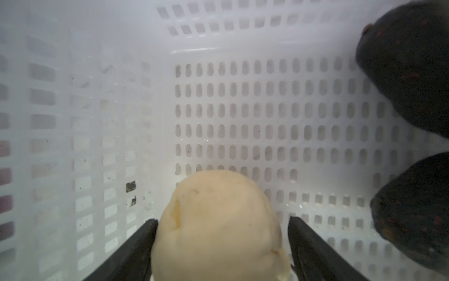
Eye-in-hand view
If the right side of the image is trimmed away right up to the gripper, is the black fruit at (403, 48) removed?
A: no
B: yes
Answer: B: yes
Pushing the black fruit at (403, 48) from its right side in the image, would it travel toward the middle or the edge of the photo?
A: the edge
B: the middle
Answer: B: the middle
